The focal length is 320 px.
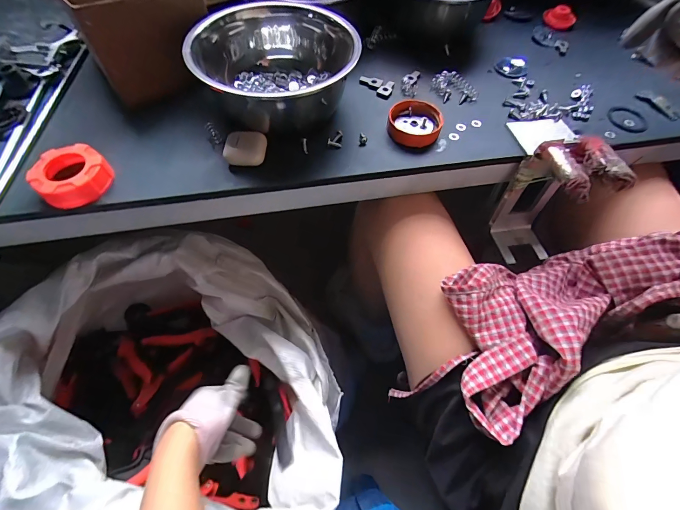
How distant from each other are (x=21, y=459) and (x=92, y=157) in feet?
1.10

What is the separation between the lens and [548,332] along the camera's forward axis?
0.31m

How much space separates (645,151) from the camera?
0.44 meters

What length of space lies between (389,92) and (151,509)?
0.51m

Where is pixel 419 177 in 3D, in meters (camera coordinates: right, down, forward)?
(0.096, -0.093, 0.388)

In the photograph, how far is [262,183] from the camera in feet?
1.16

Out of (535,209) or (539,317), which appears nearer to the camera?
(539,317)

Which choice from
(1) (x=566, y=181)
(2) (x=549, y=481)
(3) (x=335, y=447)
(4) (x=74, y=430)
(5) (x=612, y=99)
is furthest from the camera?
(5) (x=612, y=99)

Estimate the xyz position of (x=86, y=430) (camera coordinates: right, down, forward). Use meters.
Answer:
(-0.321, 0.222, 0.410)

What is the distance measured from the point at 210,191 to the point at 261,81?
0.18 metres

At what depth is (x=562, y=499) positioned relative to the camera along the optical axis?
260mm

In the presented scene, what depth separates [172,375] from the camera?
0.57 metres

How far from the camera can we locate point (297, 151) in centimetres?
37.2

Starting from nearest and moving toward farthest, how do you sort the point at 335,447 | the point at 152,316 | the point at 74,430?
the point at 335,447 → the point at 74,430 → the point at 152,316

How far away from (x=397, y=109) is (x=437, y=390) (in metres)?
0.34

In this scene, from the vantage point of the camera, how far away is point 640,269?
1.141 feet

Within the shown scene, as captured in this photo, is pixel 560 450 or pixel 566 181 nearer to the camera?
pixel 560 450

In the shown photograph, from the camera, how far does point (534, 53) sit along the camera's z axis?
1.626 ft

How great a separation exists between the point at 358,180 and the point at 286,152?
8.8 centimetres

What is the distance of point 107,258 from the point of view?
404 mm

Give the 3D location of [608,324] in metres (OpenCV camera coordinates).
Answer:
(0.301, 0.078, 0.362)

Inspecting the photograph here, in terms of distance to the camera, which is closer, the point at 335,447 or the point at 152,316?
the point at 335,447

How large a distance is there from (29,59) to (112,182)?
0.25m
